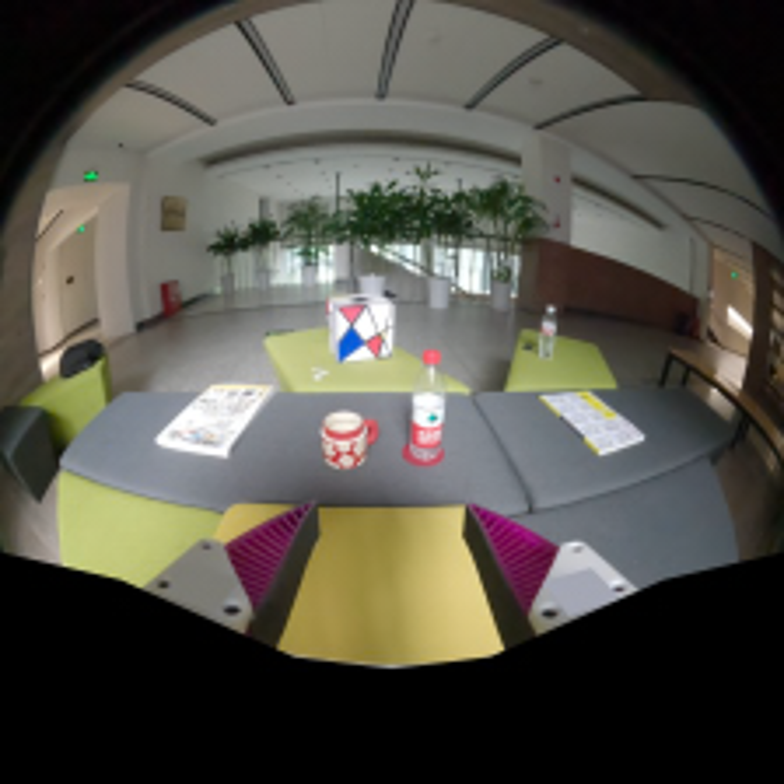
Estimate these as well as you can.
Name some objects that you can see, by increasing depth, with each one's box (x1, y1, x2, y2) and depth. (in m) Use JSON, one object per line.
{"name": "clear water bottle", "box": [402, 350, 444, 466], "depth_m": 0.560}
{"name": "red patterned mug", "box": [322, 410, 378, 469], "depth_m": 0.571}
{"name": "white book", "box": [539, 392, 644, 455], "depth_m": 0.697}
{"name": "white book", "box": [158, 385, 273, 458], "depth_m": 0.710}
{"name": "white patterned cube box", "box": [326, 294, 396, 364], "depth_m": 1.053}
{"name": "green ottoman", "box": [266, 329, 469, 396], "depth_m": 1.104}
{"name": "clear water bottle", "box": [539, 304, 556, 360], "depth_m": 1.192}
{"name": "green ottoman", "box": [504, 329, 616, 392], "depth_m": 1.225}
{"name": "green potted plant", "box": [343, 182, 406, 294], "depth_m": 3.256}
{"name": "green potted plant", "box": [469, 178, 546, 312], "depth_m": 3.401}
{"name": "green potted plant", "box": [427, 189, 476, 308], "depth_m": 3.539}
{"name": "red fire extinguisher box", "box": [161, 280, 182, 315], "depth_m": 3.927}
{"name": "green potted plant", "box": [242, 217, 280, 290], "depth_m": 5.173}
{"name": "green potted plant", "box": [206, 224, 245, 294], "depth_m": 5.183}
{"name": "green potted plant", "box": [284, 196, 332, 287], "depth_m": 5.378}

